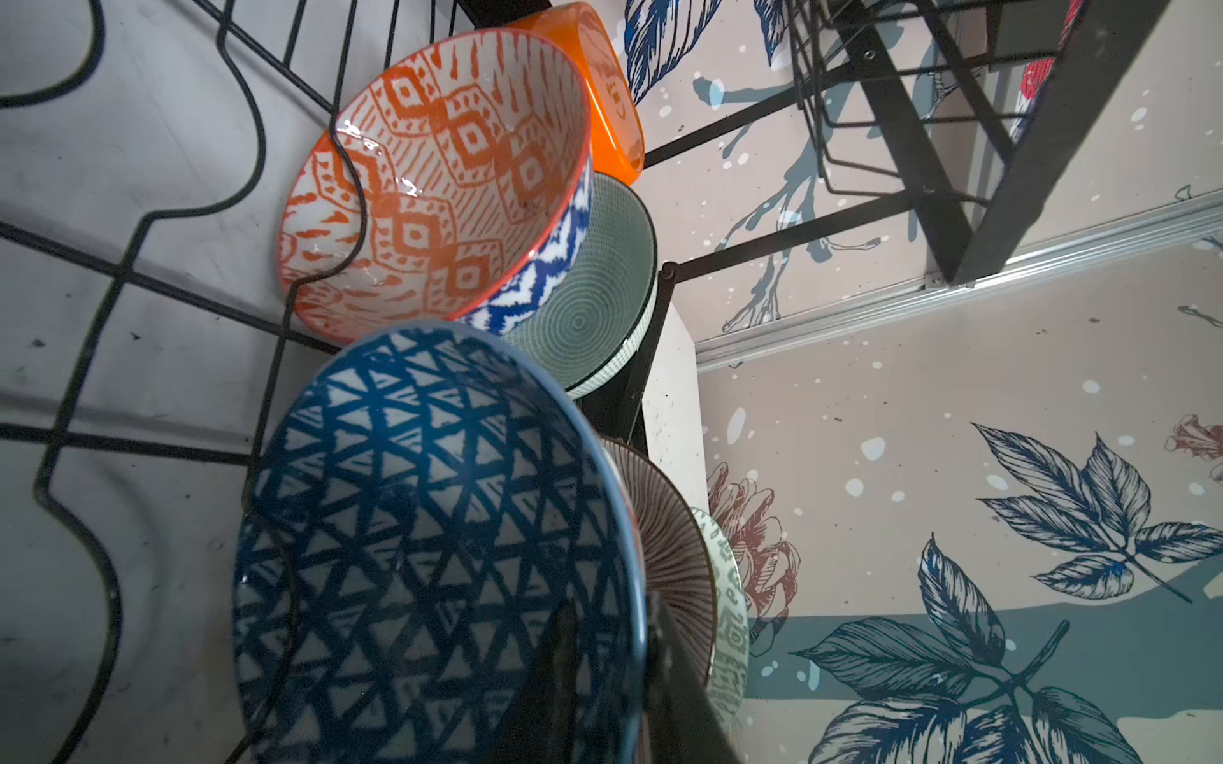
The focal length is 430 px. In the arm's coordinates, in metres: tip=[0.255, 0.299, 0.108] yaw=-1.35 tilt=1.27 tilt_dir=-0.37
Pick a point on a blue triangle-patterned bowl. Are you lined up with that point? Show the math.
Blue triangle-patterned bowl: pixel (424, 529)
Spot straight below the gripper: (425, 617)
Offset right in the image ≈ -0.003 m
Offset up in the image ≈ 0.021 m
Image right, in the arm's axes = (cos(yaw), sin(yaw)) = (cos(-1.35), sin(-1.35)) = (0.219, -0.976)
Image up, in the arm's axes = (-sin(yaw), cos(yaw)) = (0.976, 0.219)
Move = offset right × image right + offset up × image up = -0.003 × (0.219, -0.976) + 0.021 × (0.976, 0.219) = (0.020, 0.008) m
New position = tip + move = (0.255, 0.299) + (0.020, 0.008) = (0.275, 0.307) m
Length of the move = √(0.020² + 0.008²) = 0.022 m
Lined up (within 0.02 m)? 0.022 ≥ 0.02, so no
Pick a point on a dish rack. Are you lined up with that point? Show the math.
Dish rack: pixel (128, 270)
Spot straight below the gripper: (425, 617)
Offset right in the image ≈ -0.073 m
Offset up in the image ≈ 0.079 m
Image right, in the arm's axes = (cos(yaw), sin(yaw)) = (cos(-1.35), sin(-1.35)) = (0.219, -0.976)
Image up, in the arm's axes = (-sin(yaw), cos(yaw)) = (0.976, 0.219)
Move = offset right × image right + offset up × image up = -0.073 × (0.219, -0.976) + 0.079 × (0.976, 0.219) = (0.061, 0.089) m
New position = tip + move = (0.255, 0.299) + (0.061, 0.089) = (0.316, 0.388) m
Length of the move = √(0.061² + 0.089²) = 0.108 m
Lined up (within 0.02 m)? 0.108 ≥ 0.02, so no
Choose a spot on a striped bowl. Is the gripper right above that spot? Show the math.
Striped bowl: pixel (667, 549)
Spot straight below the gripper: (425, 617)
Offset right in the image ≈ 0.063 m
Offset up in the image ≈ 0.019 m
Image right, in the arm's axes = (cos(yaw), sin(yaw)) = (cos(-1.35), sin(-1.35)) = (0.219, -0.976)
Image up, in the arm's axes = (-sin(yaw), cos(yaw)) = (0.976, 0.219)
Move = offset right × image right + offset up × image up = 0.063 × (0.219, -0.976) + 0.019 × (0.976, 0.219) = (0.032, -0.057) m
New position = tip + move = (0.255, 0.299) + (0.032, -0.057) = (0.287, 0.242) m
Length of the move = √(0.032² + (-0.057)²) = 0.065 m
Lined up (within 0.02 m)? 0.065 ≥ 0.02, so no
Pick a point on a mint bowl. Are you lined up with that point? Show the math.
Mint bowl: pixel (590, 311)
Spot straight below the gripper: (425, 617)
Offset right in the image ≈ 0.041 m
Offset up in the image ≈ 0.109 m
Image right, in the arm's axes = (cos(yaw), sin(yaw)) = (cos(-1.35), sin(-1.35)) = (0.219, -0.976)
Image up, in the arm's axes = (-sin(yaw), cos(yaw)) = (0.976, 0.219)
Move = offset right × image right + offset up × image up = 0.041 × (0.219, -0.976) + 0.109 × (0.976, 0.219) = (0.115, -0.016) m
New position = tip + move = (0.255, 0.299) + (0.115, -0.016) = (0.370, 0.283) m
Length of the move = √(0.115² + (-0.016)²) = 0.116 m
Lined up (within 0.02 m)? 0.116 ≥ 0.02, so no
